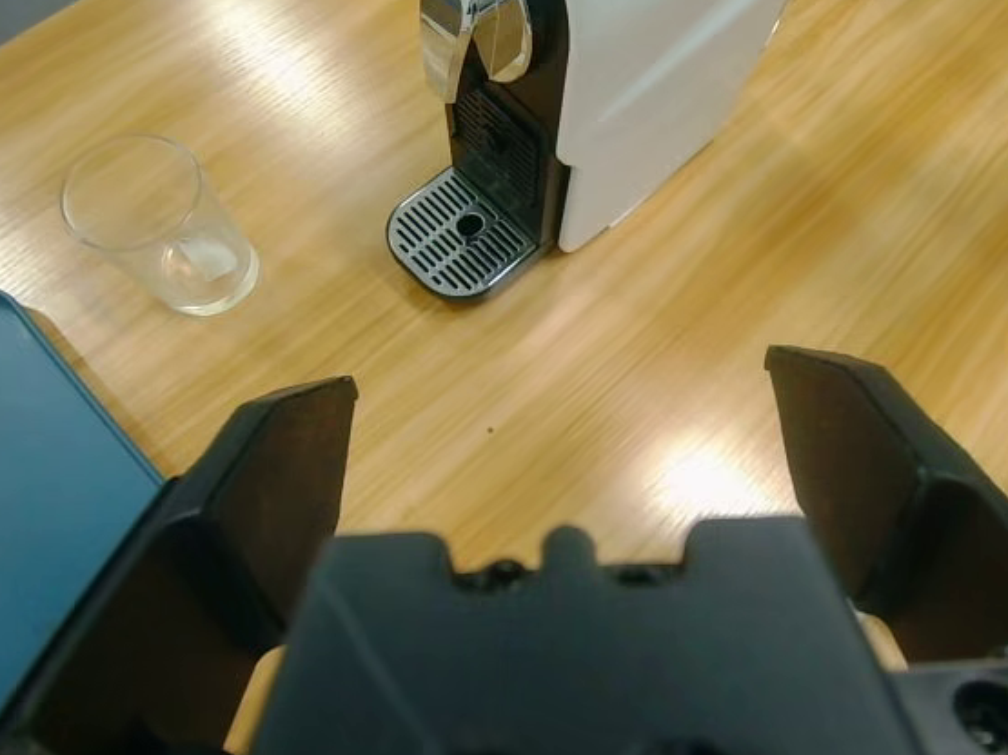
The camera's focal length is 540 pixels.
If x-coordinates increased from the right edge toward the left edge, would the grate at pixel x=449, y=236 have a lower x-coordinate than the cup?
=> Yes
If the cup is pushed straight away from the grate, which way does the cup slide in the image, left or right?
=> Left
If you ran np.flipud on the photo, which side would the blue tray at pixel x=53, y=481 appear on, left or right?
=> Left
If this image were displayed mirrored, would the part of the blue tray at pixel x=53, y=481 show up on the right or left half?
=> Right
